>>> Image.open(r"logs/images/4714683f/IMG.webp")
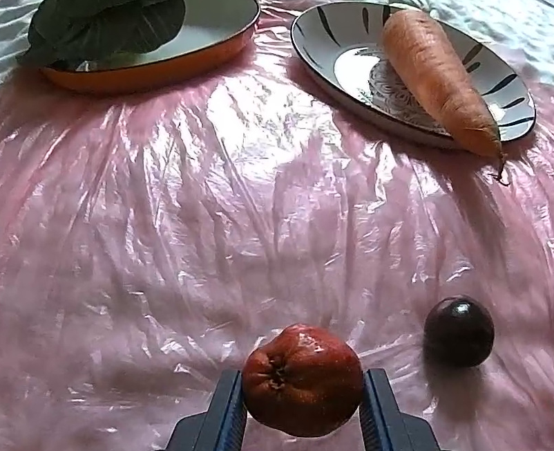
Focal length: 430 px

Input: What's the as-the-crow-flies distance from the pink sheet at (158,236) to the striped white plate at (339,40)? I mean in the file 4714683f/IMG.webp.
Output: 9.5 in
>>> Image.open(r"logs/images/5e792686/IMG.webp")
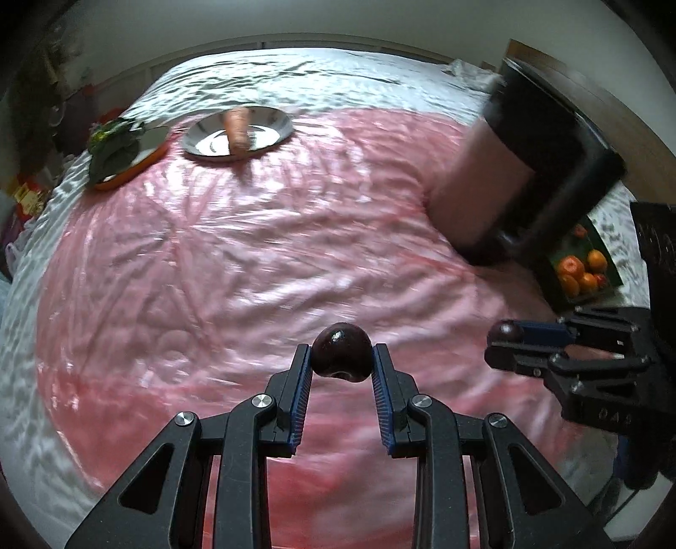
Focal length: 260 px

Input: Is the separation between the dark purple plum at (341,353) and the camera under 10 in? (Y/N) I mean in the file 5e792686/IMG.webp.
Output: Y
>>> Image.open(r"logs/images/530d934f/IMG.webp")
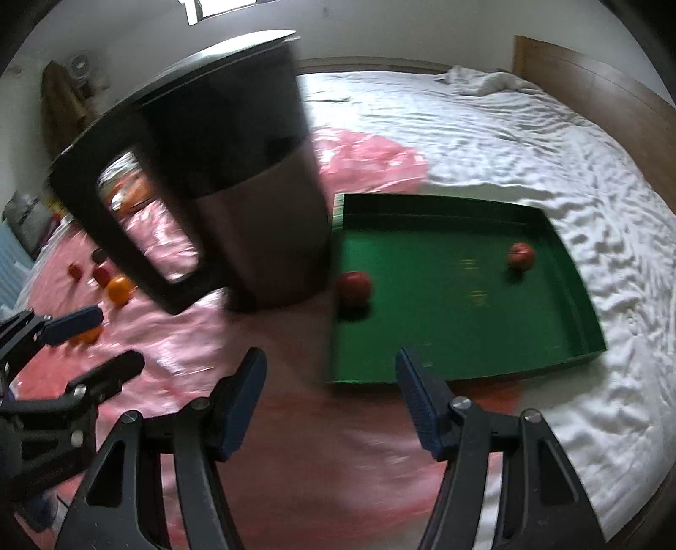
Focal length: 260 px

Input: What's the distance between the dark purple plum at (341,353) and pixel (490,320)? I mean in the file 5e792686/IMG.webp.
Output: 7.3 in
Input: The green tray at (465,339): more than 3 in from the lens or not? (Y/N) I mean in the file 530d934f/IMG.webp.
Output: Y
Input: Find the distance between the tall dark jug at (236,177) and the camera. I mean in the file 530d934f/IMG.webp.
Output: 5.3 in
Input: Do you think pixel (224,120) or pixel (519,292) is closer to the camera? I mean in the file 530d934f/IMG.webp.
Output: pixel (224,120)
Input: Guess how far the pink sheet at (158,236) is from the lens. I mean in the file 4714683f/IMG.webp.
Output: 6.4 in
